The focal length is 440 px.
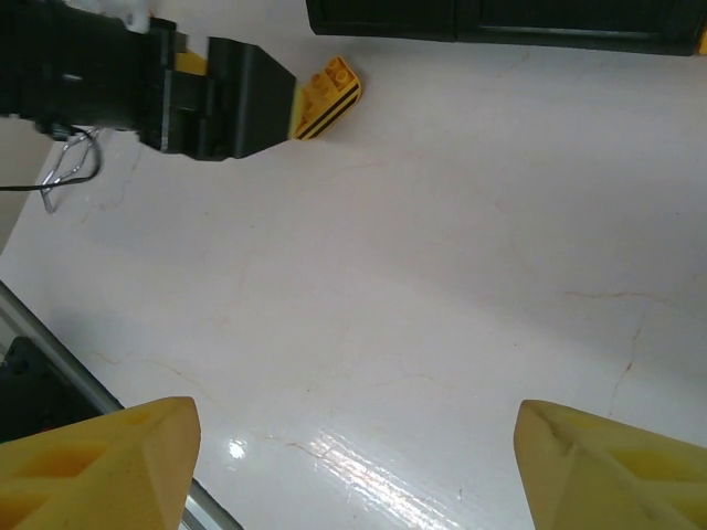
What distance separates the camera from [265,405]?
0.977ft

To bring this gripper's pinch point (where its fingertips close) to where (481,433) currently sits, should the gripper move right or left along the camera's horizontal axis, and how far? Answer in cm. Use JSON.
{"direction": "right", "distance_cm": 6.7}

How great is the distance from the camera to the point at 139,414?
81mm

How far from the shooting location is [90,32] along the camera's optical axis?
20.4cm

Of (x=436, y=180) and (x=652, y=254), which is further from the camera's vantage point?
(x=436, y=180)

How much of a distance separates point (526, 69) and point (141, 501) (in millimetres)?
287

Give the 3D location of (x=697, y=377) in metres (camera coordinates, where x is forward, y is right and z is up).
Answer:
(0.189, 0.152, -0.049)

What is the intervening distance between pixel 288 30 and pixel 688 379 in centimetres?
38.3

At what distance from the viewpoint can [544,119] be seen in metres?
0.251

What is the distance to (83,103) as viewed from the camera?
0.208 meters

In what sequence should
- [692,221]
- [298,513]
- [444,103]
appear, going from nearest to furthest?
[692,221], [298,513], [444,103]

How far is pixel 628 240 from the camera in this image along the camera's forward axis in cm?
21.5

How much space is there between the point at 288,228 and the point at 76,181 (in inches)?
13.13

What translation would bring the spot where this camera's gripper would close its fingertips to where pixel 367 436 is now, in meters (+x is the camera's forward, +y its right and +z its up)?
(0.163, 0.008, -0.068)

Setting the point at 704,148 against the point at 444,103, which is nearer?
the point at 704,148

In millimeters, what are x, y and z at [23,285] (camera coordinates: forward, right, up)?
(508, -388, -24)

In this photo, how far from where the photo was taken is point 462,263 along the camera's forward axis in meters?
0.254

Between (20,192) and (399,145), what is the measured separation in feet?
1.815

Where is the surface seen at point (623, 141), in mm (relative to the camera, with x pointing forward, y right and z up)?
(227, 144, 65)

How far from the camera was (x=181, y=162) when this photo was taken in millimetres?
414

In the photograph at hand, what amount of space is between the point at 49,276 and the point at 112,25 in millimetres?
373

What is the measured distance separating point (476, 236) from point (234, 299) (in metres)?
0.188

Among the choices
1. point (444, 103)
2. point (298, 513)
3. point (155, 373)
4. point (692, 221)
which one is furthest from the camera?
point (155, 373)

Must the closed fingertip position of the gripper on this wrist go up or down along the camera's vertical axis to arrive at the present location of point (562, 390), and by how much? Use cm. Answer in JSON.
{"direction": "down", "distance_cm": 2.8}

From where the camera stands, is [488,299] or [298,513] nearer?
[488,299]

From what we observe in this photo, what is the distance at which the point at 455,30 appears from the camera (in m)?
0.255

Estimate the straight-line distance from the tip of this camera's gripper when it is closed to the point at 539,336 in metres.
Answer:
0.162
